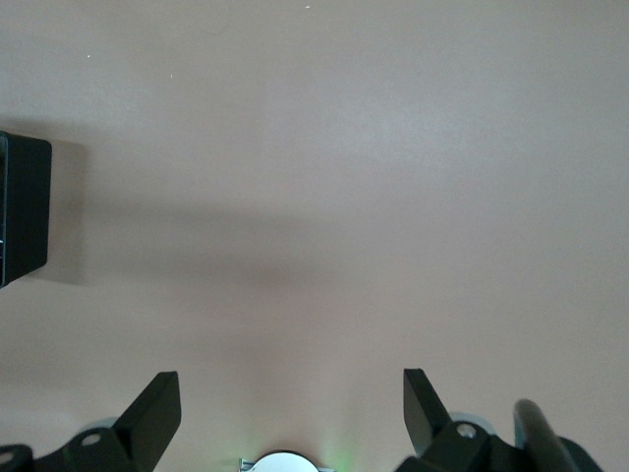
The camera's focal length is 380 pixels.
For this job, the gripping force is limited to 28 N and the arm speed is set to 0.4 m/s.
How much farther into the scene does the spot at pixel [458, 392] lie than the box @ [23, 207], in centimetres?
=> 11.1
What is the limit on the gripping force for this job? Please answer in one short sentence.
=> The gripping force is limited to 28 N.
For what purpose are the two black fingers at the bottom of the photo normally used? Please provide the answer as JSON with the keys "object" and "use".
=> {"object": "gripper fingers", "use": "grasping and holding objects"}
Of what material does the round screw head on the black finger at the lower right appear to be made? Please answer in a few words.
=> Shiny metal
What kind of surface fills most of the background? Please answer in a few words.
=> A plain, smooth, pale greyish-beige surface
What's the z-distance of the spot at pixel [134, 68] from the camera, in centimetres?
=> 61.3
